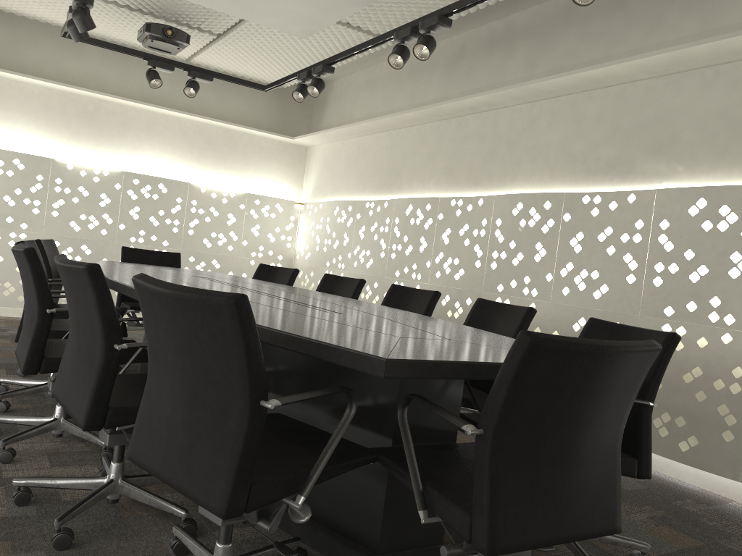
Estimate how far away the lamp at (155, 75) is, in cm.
449.2
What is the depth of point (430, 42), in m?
3.08
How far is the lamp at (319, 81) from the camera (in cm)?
414.7
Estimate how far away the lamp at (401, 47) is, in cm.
333.6
